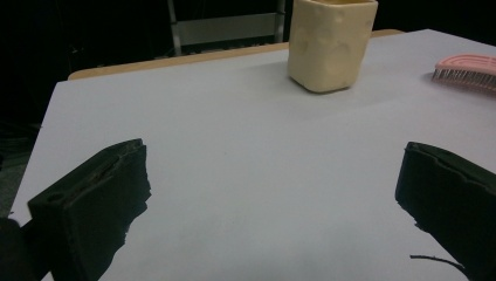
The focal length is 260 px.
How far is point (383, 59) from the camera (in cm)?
46.3
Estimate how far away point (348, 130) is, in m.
0.282
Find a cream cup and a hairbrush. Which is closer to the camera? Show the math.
Cream cup: pixel (330, 45), depth ≈ 30.2 cm
Hairbrush: pixel (468, 70), depth ≈ 35.5 cm
Comparison: 30.2 < 35.5
Closer to the camera: cream cup
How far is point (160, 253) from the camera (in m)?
0.168
